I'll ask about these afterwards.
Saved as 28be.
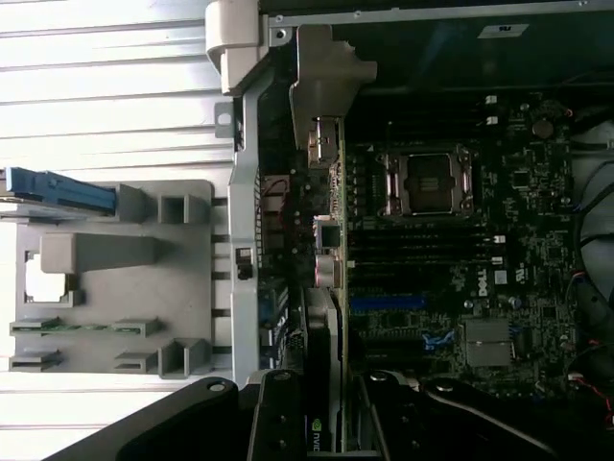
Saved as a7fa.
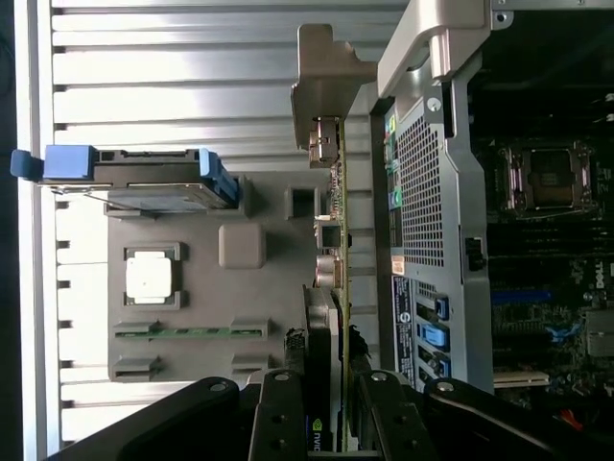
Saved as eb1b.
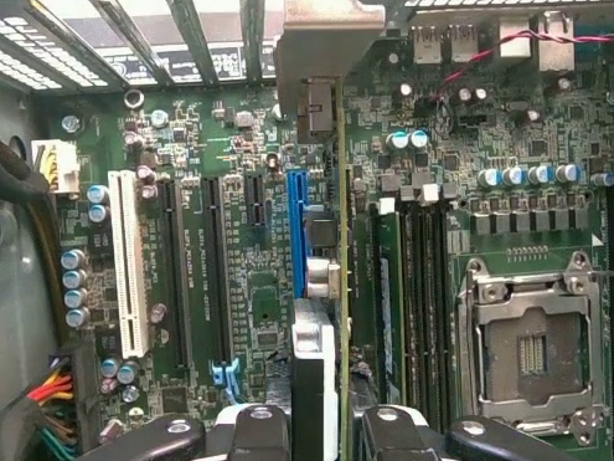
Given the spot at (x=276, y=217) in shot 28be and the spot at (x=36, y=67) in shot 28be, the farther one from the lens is the spot at (x=36, y=67) in shot 28be.
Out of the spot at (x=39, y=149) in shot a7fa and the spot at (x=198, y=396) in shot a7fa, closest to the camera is the spot at (x=198, y=396) in shot a7fa.
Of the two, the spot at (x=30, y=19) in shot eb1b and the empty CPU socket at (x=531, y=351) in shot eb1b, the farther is the empty CPU socket at (x=531, y=351) in shot eb1b.
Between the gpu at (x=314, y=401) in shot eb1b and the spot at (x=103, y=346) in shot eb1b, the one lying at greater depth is the spot at (x=103, y=346) in shot eb1b.
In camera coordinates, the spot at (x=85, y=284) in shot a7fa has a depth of 38.0 centimetres.
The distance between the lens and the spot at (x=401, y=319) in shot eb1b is 21.6 centimetres.
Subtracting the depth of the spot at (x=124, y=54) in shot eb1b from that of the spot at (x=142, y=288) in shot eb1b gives 3.9 centimetres.
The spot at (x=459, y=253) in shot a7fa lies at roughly 22.6 centimetres from the camera.
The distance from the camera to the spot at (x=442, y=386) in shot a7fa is 10.1 centimetres.
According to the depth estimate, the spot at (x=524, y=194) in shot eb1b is 25.0 centimetres from the camera.
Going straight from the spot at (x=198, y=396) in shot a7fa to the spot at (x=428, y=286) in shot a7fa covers 23.9 centimetres.
